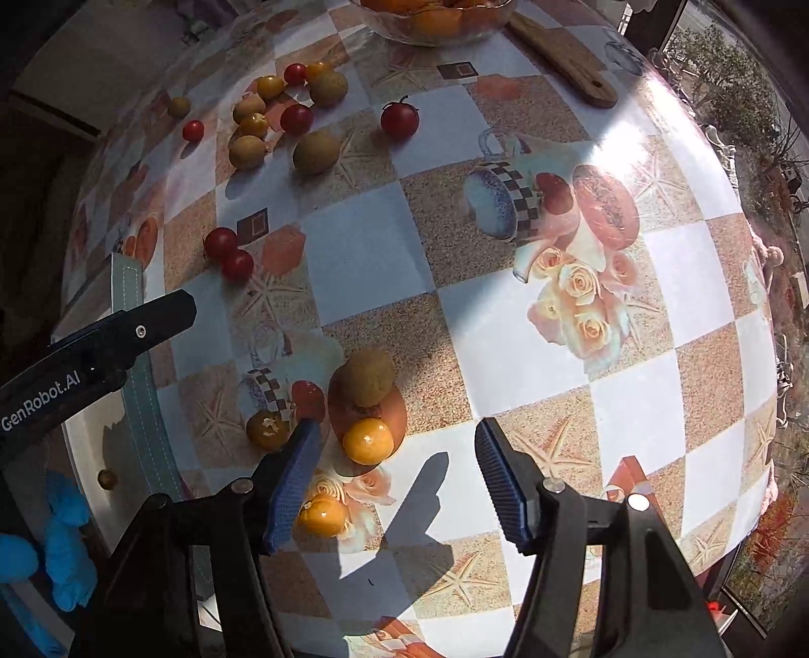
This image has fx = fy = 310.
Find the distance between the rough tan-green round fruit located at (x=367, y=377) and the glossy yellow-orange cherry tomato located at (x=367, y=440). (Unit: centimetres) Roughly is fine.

My estimate is 3 centimetres.

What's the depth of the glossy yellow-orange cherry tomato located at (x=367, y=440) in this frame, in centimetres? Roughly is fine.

That's 14 centimetres.

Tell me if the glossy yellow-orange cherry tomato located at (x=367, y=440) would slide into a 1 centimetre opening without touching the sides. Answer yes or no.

no

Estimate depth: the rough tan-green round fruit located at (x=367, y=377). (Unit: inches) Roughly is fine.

Around 5 inches.

